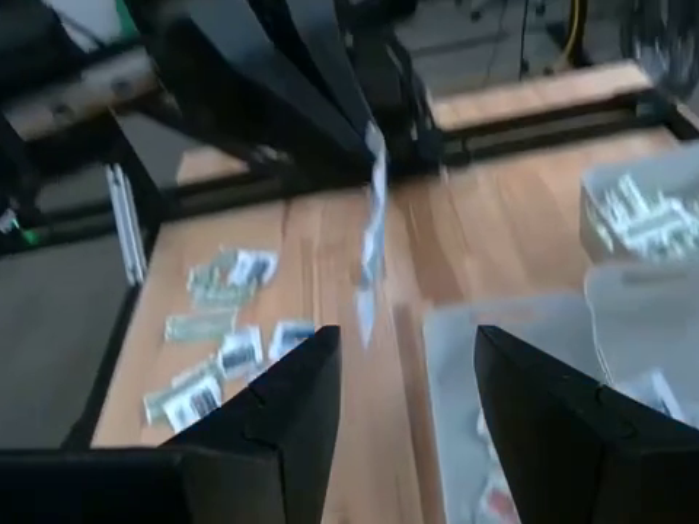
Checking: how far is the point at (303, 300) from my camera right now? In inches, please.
Approx. 21.5 in

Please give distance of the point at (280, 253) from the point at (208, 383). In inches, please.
Approx. 7.4 in

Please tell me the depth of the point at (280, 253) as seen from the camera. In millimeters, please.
Approx. 607 mm

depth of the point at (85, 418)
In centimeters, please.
Approx. 49.7 cm

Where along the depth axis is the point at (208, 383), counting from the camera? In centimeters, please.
Approx. 48.9 cm

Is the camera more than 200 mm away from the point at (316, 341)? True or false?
False

